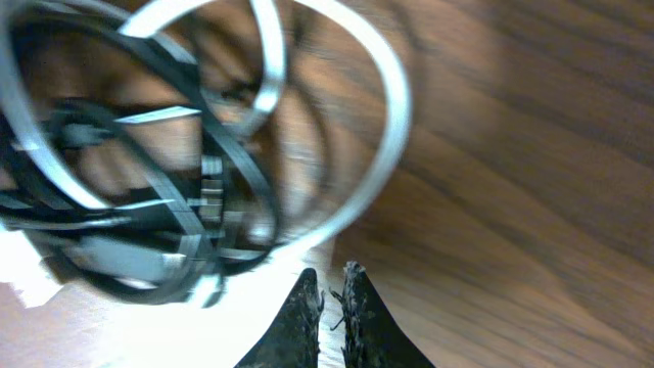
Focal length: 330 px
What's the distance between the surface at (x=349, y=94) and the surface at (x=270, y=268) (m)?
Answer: 0.063
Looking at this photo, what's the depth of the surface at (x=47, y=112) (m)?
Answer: 0.112
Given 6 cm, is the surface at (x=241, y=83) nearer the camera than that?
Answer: no
